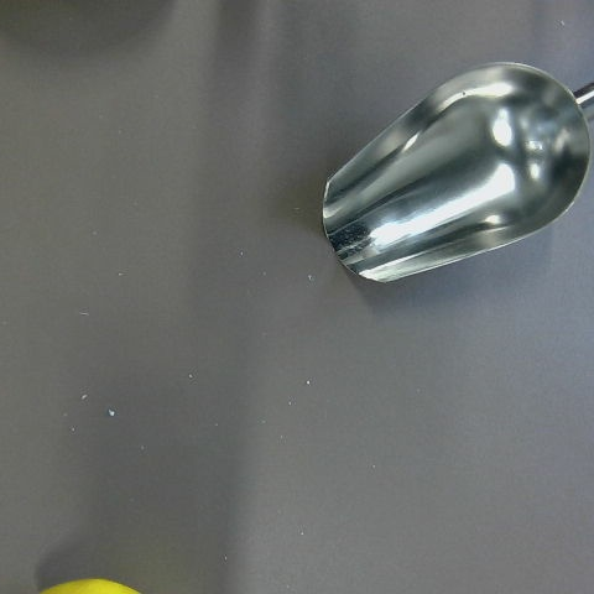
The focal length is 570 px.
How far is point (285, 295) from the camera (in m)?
0.344
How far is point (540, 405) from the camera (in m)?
0.334
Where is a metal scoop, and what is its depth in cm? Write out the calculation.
Location: (456, 166)
Opposite edges: (476, 70), (531, 233)
Size in pixels = sqrt((531 - 476)^2 + (233 - 70)^2) = 172 px
True size: about 9.4 cm
Distance = focal length * true size / size in pixels = 570 * 9.4 / 172 = 31.2 cm
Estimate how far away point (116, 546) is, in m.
0.333
